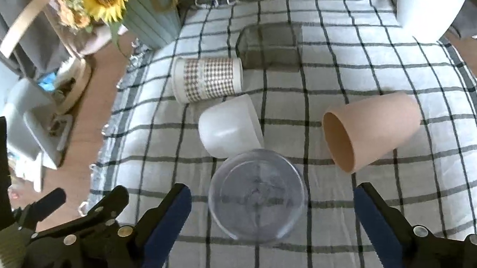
Query: Measure how far the patterned paper cup at (208, 80) and the white cup at (231, 125) are from each other.
(a) 17 cm
(b) 9 cm
Result: (b)
Query: Pick the farther one: the sunflower vase or the checked cloth.
(a) the sunflower vase
(b) the checked cloth
Result: (a)
Query: The tan cup at (371, 131) and the white plant pot: which of them is farther from the lens?
(a) the white plant pot
(b) the tan cup
Result: (a)
